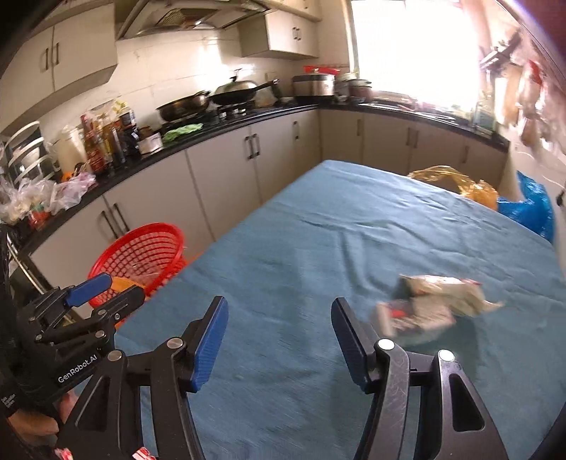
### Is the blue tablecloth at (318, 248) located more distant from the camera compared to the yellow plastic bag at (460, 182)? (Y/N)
N.

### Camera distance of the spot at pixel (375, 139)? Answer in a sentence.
The depth is 1305 mm.

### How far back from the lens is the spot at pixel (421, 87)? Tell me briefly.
Close to 1197 mm.

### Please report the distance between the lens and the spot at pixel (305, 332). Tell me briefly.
Roughly 196 mm.

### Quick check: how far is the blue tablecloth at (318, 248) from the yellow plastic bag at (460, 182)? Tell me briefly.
Somewhere around 876 mm.

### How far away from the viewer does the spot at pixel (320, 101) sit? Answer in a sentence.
I'd estimate 1404 mm.

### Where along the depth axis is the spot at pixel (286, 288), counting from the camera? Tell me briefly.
Roughly 240 mm from the viewpoint.

